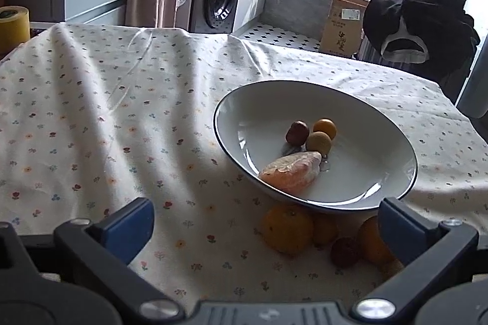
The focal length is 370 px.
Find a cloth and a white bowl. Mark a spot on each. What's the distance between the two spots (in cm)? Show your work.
Cloth: pixel (424, 30), depth ≈ 120.8 cm
White bowl: pixel (371, 162), depth ≈ 37.8 cm
Difference in the image plane ≈ 57.0 cm
Depth difference = 120.8 − 37.8 = 83.0 cm
Total distance = √(difference in the image plane² + depth difference²) = √(57.0² + 83.0²) = 100.7 cm
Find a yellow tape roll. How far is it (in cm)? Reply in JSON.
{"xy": [4, 25], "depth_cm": 42.1}
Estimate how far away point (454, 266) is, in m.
0.073
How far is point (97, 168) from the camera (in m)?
0.292
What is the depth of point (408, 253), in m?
0.106
